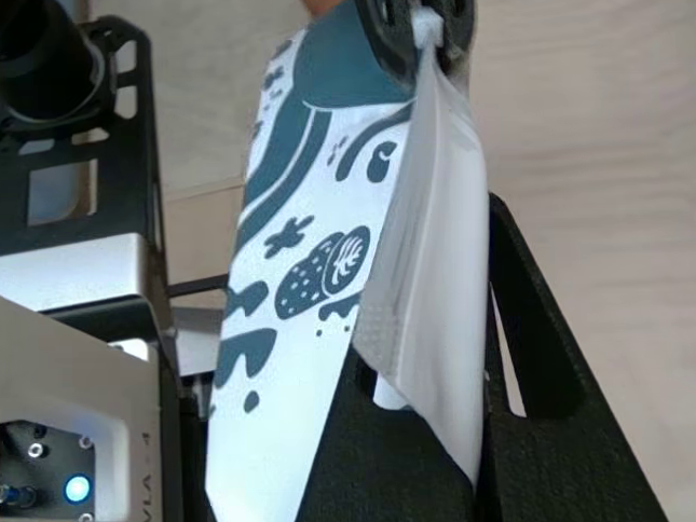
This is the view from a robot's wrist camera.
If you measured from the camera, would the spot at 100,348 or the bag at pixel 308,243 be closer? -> the bag at pixel 308,243
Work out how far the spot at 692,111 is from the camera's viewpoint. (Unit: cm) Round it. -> 33 centimetres
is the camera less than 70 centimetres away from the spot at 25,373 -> yep
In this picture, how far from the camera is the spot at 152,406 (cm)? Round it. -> 51 centimetres
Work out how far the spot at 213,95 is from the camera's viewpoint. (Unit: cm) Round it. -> 138 centimetres
